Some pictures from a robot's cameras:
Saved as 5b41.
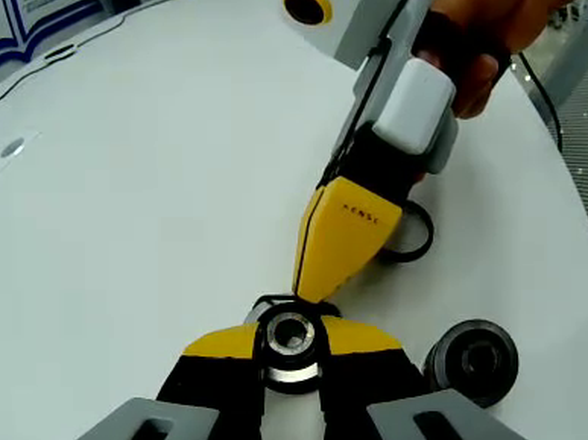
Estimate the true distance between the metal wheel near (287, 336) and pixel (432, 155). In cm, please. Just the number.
9.7
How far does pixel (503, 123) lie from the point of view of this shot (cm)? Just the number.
24.7
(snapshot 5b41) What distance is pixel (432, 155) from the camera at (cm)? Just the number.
12.0
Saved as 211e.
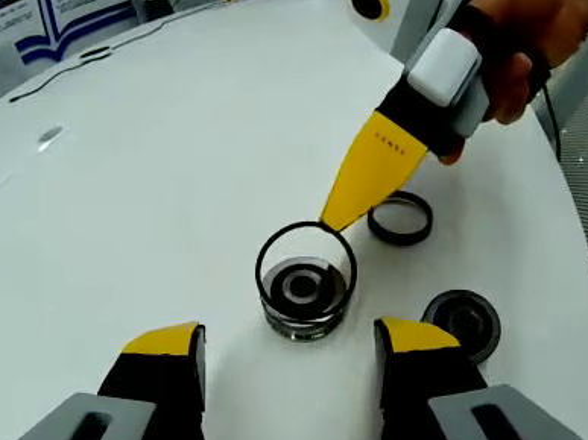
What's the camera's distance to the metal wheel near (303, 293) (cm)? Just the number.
15.2
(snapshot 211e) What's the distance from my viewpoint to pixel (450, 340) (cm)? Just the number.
9.2
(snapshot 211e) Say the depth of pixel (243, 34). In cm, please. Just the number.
61.0
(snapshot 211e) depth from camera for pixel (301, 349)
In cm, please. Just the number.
15.0
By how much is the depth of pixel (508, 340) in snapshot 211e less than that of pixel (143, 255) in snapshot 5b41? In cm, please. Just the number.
4.4
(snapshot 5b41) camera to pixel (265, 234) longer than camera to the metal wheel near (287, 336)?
Yes.
